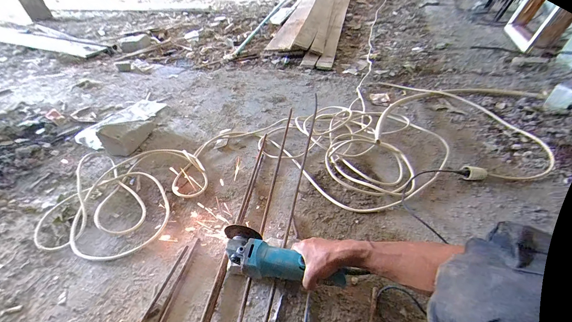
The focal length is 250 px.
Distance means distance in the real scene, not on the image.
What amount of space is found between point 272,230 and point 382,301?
323 millimetres

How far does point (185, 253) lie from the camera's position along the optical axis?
66.5 cm

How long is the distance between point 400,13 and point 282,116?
202.4 centimetres

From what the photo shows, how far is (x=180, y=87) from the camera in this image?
1.47 meters

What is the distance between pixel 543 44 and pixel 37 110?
2.95m

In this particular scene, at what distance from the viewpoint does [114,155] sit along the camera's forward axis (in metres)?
0.97

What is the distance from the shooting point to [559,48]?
1.59 meters

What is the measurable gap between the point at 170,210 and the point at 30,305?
0.36 metres

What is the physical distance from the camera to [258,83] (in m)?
1.46

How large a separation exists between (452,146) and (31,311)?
135.1cm

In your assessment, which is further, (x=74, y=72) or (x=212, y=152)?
(x=74, y=72)

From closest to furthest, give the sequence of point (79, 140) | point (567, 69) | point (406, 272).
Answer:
point (406, 272)
point (79, 140)
point (567, 69)

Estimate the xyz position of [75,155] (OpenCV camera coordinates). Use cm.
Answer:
(-83.8, -2.1, 97.9)

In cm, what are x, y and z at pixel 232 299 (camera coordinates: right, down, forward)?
(-12.6, 32.7, 58.2)

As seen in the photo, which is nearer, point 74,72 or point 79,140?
point 79,140

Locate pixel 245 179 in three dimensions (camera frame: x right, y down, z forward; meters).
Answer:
(-0.143, 0.064, 0.866)

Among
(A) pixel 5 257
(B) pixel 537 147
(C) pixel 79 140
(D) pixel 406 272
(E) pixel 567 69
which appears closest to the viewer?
(D) pixel 406 272

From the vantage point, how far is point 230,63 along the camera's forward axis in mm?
1699

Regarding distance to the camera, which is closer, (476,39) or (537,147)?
(537,147)

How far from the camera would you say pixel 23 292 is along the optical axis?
60.3cm

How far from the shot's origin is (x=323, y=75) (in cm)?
148.6

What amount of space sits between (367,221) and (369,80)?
936 millimetres

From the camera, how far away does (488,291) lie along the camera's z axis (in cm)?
19.4
